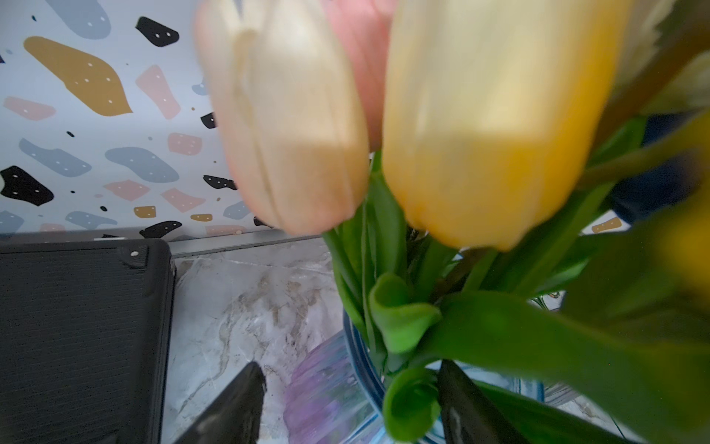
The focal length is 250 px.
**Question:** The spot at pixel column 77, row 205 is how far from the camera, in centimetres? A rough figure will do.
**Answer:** approximately 25 cm

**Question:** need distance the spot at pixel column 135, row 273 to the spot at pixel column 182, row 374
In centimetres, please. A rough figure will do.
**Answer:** approximately 10 cm

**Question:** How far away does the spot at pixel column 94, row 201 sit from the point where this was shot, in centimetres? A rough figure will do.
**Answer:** approximately 26 cm

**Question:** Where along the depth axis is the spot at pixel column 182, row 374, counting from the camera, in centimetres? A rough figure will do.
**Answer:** approximately 25 cm

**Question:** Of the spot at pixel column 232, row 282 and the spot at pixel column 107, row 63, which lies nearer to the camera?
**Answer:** the spot at pixel column 107, row 63

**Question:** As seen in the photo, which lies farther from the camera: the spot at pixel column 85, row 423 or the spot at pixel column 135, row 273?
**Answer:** the spot at pixel column 135, row 273

